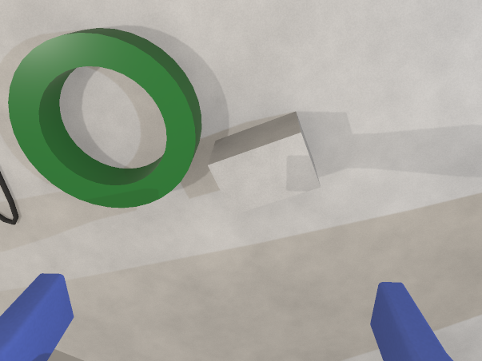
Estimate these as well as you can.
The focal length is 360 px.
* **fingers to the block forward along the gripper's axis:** 10 cm
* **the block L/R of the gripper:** Right
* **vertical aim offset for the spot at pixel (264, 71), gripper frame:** Up: 5 cm
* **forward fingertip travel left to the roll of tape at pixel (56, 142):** 12 cm
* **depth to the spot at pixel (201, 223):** 27 cm
